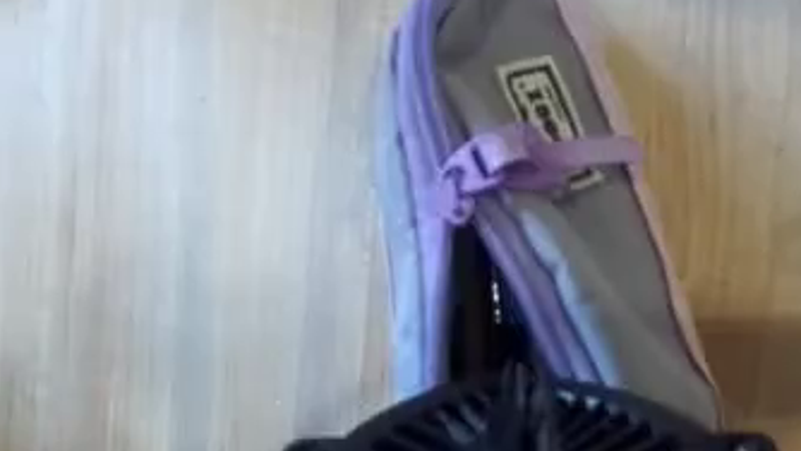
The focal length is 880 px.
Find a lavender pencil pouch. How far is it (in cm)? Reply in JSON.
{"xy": [509, 157], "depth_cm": 21.6}
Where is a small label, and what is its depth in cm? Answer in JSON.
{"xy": [538, 92], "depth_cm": 24.6}
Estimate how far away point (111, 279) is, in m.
0.323
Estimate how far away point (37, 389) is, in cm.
32.9
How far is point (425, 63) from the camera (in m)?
0.220
